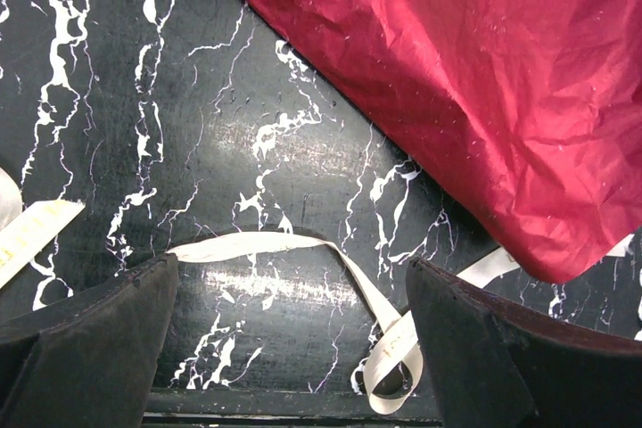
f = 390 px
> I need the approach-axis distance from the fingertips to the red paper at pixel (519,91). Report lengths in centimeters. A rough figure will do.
17
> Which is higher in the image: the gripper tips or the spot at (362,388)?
the gripper tips
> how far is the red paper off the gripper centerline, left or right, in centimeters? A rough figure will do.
16 to the right
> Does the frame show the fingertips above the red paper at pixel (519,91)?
no
